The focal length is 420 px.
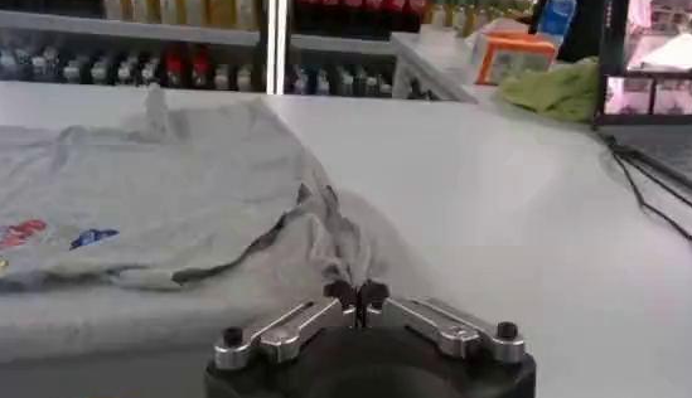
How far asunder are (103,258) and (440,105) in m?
0.55

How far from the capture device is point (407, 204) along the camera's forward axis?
41.5 centimetres

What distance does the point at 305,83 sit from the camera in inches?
55.64

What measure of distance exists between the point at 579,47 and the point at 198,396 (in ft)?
4.28

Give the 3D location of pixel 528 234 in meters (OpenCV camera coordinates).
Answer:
(0.175, 0.034, 0.397)

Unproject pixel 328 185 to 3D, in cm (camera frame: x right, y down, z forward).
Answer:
(-1.7, -1.3, 41.0)

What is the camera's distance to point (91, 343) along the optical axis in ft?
0.79

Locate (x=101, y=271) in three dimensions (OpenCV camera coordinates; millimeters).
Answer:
(-164, 49, 278)

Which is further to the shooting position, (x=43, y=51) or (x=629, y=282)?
(x=43, y=51)

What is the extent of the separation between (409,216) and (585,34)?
3.493 feet

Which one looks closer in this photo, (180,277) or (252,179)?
(180,277)

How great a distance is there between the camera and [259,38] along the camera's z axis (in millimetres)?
1271

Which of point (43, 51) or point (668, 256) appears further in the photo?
point (43, 51)

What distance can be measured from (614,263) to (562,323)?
0.12 meters

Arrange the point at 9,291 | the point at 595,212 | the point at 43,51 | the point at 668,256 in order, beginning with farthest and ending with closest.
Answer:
the point at 43,51, the point at 595,212, the point at 668,256, the point at 9,291

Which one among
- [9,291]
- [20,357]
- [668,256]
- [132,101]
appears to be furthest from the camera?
[132,101]

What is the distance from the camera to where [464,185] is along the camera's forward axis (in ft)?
1.52

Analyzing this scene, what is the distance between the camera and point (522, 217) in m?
0.42

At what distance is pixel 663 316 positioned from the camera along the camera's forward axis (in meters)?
0.32

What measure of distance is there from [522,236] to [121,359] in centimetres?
34.0

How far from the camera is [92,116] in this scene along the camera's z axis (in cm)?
49.3

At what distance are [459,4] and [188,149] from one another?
47.55 inches

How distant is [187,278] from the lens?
0.28m
